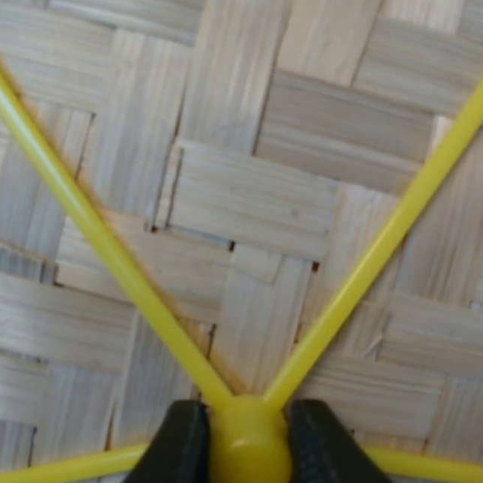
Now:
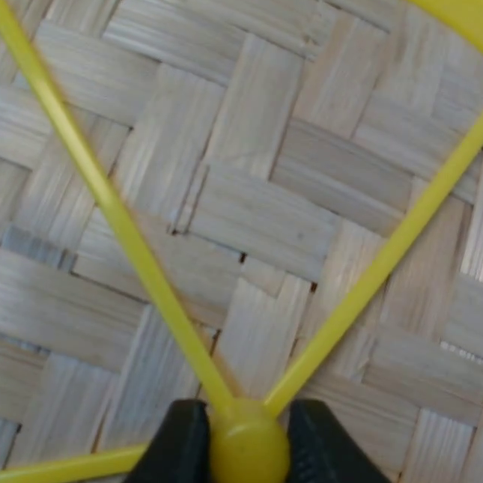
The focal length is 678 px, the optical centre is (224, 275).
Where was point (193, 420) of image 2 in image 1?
on the gripper
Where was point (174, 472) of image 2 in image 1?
on the gripper
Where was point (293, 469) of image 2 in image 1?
on the gripper
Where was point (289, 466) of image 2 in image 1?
on the gripper
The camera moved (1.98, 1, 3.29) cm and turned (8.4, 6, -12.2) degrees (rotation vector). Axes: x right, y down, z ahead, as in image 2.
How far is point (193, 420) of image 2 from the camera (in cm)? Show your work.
Match in image 1: it moves with the camera, so can't triangulate
Depth ≈ 10.4 cm
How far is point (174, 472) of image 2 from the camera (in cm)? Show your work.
Match in image 1: it moves with the camera, so can't triangulate
Depth ≈ 8.9 cm
